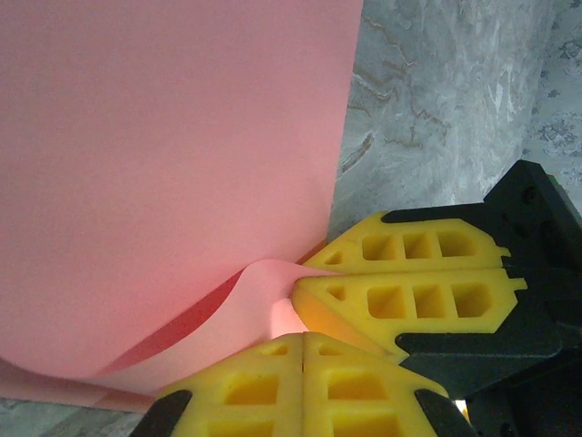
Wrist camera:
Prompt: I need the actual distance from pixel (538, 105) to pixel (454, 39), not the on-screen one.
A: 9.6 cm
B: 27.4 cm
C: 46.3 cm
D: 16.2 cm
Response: C

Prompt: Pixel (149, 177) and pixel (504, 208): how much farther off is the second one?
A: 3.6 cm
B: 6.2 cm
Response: B

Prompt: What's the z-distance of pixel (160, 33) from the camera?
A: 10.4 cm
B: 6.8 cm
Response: B

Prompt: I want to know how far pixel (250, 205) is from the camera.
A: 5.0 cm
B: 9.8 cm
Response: B

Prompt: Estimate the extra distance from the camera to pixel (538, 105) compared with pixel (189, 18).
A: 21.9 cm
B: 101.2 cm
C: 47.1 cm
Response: C

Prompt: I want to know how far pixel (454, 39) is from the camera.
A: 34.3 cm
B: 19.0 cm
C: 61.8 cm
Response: B

